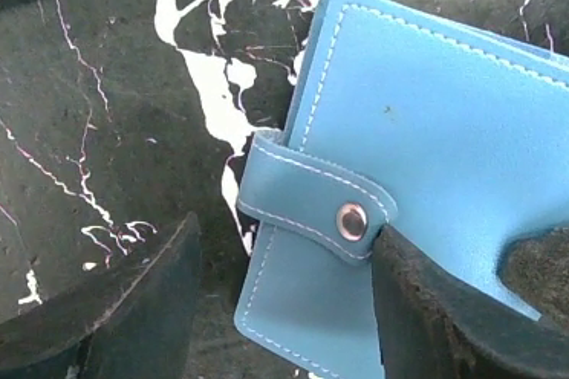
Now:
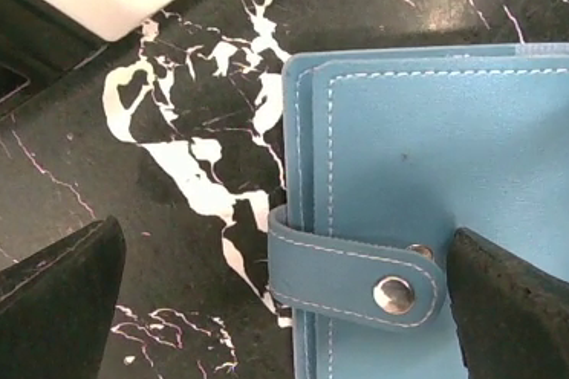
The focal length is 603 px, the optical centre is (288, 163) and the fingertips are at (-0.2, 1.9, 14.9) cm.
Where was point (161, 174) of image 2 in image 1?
[188, 86]
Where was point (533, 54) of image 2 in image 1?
[564, 65]
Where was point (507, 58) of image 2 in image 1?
[535, 58]
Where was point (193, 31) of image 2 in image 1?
out of view
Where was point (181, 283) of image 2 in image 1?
[169, 201]
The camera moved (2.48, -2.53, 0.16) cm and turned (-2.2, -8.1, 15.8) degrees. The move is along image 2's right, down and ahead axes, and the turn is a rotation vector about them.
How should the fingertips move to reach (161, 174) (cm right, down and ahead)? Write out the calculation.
In image 1: (188, 86)
Lens distortion: small
Corrected for the turn = (188, 86) rotated by (2.2, 8.1, -15.8) degrees = (253, 82)
Shift in x = 253 - 161 = 92 px
Pixels from centre = 253 - 288 = -35 px
Depth = (focal length * move right - pixels from centre * move ahead) / shift = (603 * 2.48 - (-35) * 0.16) / 92 = (1495.44 - (-5.6)) / 92 = 1501.04 / 92 = 16.3 cm
Right of the camera = (x - centre x) * depth / focal length = (161 - 288) * 16.3 / 603 = -3.4 cm
Down from the camera = (y - centre y) * depth / focal length = (174 - 163) * 16.3 / 603 = 0.3 cm
Offset = (right, down, depth) - fingertips = (-3.4, 0.3, 16.3) - (-0.2, 1.9, 14.9) = (-3.2, -1.6, 1.4) cm
Between the fingers? no
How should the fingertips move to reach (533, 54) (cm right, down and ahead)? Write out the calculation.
In image 1: (564, 65)
Lens distortion: small
Corrected for the turn = (564, 65) rotated by (2.2, 8.1, -15.8) degrees = (632, -57)
Shift in y = -57 - 54 = -111 px
Pixels from centre = -57 - 163 = -220 px
Depth = (focal length * move down - pixels from centre * move ahead) / shift = (603 * (-2.53) - (-220) * 0.16) / (-111) = (-1525.59 - (-35.2)) / (-111) = -1490.39 / (-111) = 13.4 cm
Right of the camera = (x - centre x) * depth / focal length = (533 - 288) * 13.4 / 603 = 5.4 cm
Down from the camera = (y - centre y) * depth / focal length = (54 - 163) * 13.4 / 603 = -2.4 cm
Offset = (right, down, depth) - fingertips = (5.4, -2.4, 13.4) - (-0.2, 1.9, 14.9) = (5.6, -4.3, -1.5) cm
Between the fingers? no
